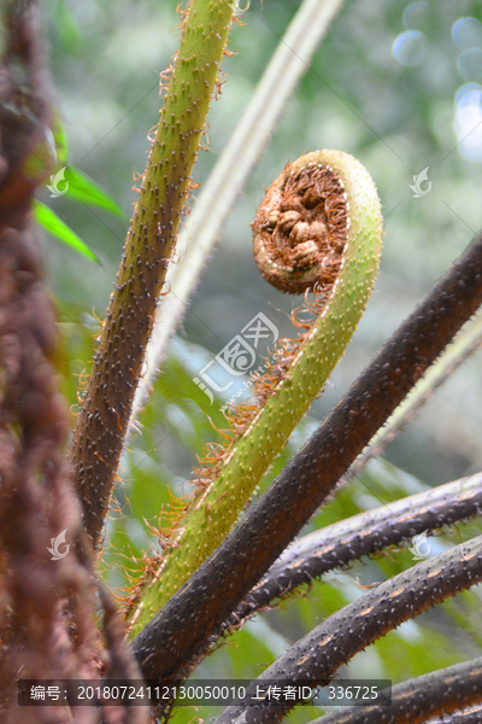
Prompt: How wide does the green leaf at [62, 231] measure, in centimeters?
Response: 0.9

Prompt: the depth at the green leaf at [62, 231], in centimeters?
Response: 38.1

